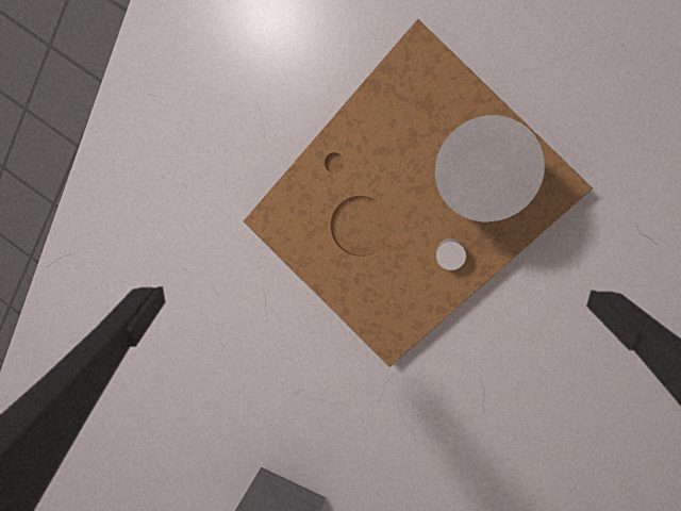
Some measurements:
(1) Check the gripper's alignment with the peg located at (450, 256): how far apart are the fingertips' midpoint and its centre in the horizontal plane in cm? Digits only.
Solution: 1.9
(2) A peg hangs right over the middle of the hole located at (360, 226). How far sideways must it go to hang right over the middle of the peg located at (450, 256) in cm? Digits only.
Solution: 3.9
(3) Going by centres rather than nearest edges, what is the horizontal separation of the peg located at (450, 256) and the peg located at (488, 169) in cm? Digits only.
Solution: 3.5
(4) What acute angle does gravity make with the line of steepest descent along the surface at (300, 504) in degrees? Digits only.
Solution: 0
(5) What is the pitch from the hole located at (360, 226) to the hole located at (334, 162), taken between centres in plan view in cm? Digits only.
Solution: 2.9
